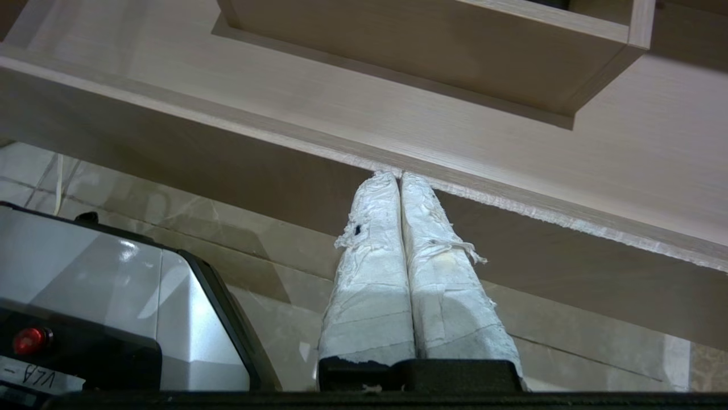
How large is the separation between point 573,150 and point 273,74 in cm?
34.1

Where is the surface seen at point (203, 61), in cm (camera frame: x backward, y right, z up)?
(-41.7, -18.1, 16.4)

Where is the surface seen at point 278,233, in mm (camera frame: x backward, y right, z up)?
(-620, -143, -47)

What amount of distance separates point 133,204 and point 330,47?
45.7cm

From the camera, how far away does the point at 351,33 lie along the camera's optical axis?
38.2cm

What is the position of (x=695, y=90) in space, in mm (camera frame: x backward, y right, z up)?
(-422, 383, 132)

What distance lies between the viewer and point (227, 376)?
382 mm

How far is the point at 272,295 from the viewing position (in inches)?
23.40

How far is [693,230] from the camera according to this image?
1.256 feet

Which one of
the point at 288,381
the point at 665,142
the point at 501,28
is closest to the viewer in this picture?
the point at 501,28

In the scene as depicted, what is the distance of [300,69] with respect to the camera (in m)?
0.42

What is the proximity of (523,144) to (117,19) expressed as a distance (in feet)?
1.60

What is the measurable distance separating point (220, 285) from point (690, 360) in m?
0.73

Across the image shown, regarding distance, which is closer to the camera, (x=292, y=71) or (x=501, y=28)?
(x=501, y=28)

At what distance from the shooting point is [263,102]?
1.333 feet

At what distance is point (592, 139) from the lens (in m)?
0.40

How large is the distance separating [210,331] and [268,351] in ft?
0.70

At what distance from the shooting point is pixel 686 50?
43.5 cm

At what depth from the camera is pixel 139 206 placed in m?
0.63

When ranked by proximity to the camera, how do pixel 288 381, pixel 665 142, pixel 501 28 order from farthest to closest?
pixel 288 381
pixel 665 142
pixel 501 28

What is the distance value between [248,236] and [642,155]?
1.825ft

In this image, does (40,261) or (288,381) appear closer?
(40,261)

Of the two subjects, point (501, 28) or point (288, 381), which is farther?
point (288, 381)
